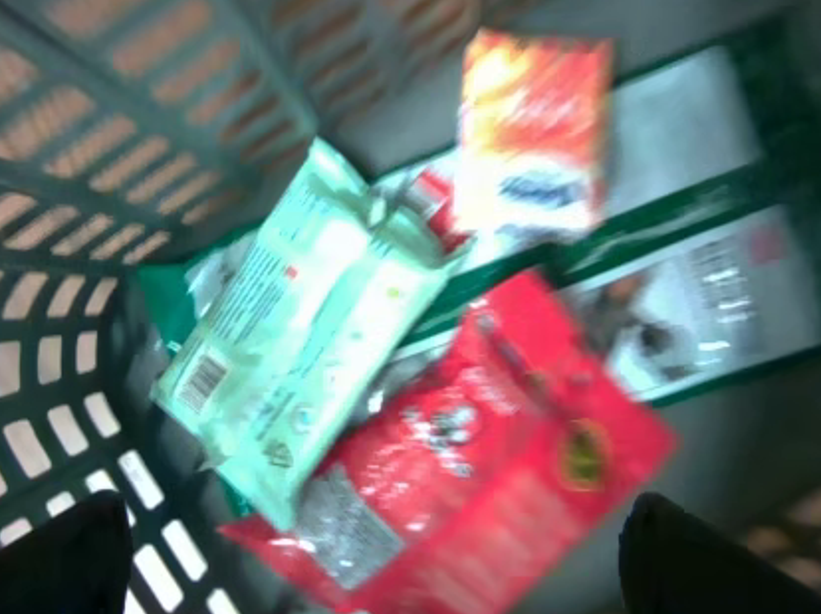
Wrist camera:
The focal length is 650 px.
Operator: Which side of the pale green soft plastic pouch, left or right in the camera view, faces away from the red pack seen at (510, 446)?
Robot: left
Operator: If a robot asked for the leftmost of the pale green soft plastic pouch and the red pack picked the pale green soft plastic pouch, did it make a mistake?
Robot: no
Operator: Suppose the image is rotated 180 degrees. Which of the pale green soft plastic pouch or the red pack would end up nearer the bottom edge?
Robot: the pale green soft plastic pouch
